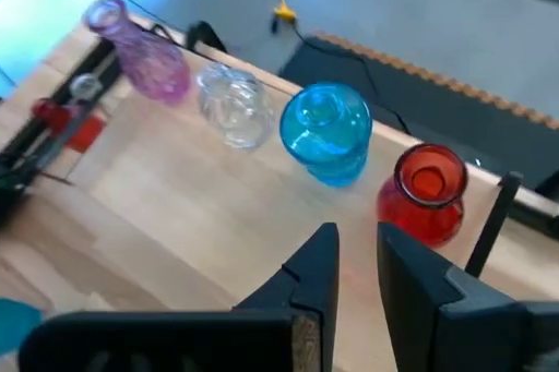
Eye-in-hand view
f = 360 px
<question>In 'the red vase at (419, 198) is ___ the camera than the pink vase at (155, 66)', which phrase, farther from or closer to, would make the sentence wrong?</question>
<answer>farther from</answer>
<question>Drawing a vertical line through the red vase at (419, 198), how many of the pink vase at (155, 66) and the red vase at (419, 198) lie strictly to its left in the picture: one or none?</question>
<answer>one</answer>
<question>To drag the red vase at (419, 198) away from the centre of the photo, which way should it be pulled, right or left?</question>
<answer>right</answer>
<question>Using a heat-style depth colormap where near is light and far is dark, would the red vase at (419, 198) or the pink vase at (155, 66) be the lighter patch? Answer the pink vase at (155, 66) or the red vase at (419, 198).</question>
<answer>the red vase</answer>
<question>Could a small leftward step, from the camera's view, help line the gripper up with the pink vase at (155, 66)?</question>
<answer>yes</answer>
